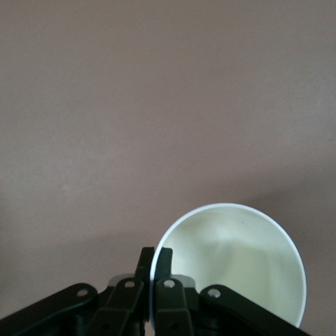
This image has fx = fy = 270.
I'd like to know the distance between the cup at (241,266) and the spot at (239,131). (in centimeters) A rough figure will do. 20
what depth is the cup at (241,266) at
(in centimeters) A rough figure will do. 19
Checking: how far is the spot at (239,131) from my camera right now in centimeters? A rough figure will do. 34
